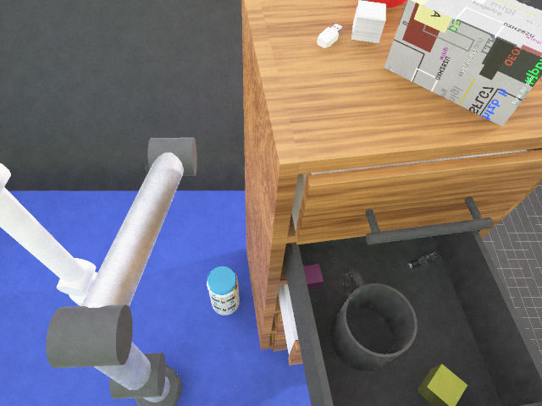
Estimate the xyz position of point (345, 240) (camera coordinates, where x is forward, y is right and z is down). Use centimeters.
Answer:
(58.3, 10.7, 5.4)

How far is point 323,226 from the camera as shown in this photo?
42.1cm

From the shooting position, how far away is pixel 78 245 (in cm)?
104.8

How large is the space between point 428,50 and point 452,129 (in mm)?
74

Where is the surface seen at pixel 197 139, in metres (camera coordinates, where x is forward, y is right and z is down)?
(1.177, -0.211, -0.184)

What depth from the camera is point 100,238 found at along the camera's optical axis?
41.76 inches

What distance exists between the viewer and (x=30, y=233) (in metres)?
0.702

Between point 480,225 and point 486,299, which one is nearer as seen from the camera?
point 480,225

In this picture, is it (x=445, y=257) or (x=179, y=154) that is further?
(x=179, y=154)

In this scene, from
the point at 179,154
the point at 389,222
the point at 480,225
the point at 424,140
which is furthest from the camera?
the point at 179,154

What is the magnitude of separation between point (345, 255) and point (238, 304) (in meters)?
0.453

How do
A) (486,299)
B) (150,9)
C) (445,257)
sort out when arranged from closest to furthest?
1. (486,299)
2. (445,257)
3. (150,9)

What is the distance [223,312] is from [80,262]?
0.335 metres

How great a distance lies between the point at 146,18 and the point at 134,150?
0.451 m

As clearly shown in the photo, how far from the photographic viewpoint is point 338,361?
1.695ft

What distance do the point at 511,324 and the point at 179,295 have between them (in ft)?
2.383

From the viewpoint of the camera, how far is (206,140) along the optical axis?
1185 mm

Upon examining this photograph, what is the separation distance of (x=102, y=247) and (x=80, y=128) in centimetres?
34.0

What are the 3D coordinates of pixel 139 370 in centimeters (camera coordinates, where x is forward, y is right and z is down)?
(62.4, -20.1, 25.5)

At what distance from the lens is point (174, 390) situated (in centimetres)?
85.0

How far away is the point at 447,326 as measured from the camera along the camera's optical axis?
0.546 metres

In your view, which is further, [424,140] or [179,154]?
[179,154]

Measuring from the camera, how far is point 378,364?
472 millimetres
